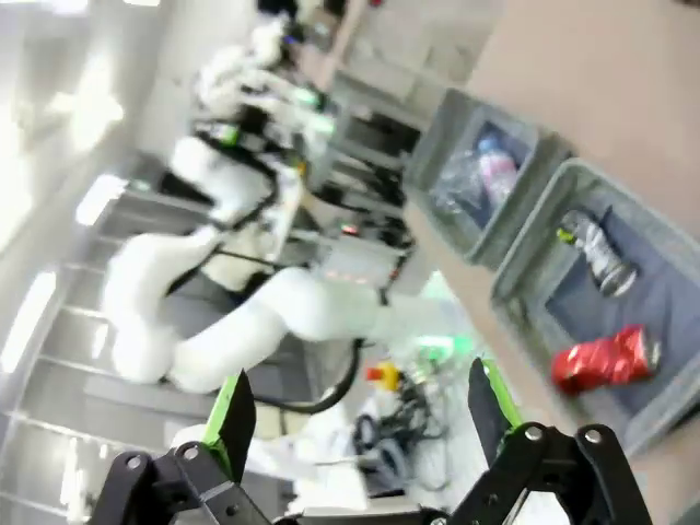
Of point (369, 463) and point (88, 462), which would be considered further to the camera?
point (88, 462)

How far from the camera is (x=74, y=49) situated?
2007mm

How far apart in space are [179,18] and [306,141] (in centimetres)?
394.5

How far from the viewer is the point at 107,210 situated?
416.6 cm

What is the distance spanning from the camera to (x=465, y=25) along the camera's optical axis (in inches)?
91.99

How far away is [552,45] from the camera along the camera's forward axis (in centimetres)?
52.4

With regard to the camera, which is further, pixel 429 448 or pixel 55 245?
pixel 55 245

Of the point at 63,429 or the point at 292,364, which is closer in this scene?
the point at 63,429

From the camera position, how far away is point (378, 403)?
1.058 meters

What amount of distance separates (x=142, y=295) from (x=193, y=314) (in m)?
4.002

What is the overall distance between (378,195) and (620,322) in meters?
2.227

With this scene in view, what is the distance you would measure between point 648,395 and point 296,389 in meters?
3.692

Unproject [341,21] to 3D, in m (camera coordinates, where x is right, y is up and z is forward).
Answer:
(-0.035, 1.327, 1.830)

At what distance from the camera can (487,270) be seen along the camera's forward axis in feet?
2.019

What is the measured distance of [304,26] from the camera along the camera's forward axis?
6.436 ft

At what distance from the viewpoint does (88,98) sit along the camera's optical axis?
2.575m

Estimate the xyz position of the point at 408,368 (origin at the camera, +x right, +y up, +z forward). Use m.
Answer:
(0.139, -0.222, 0.903)
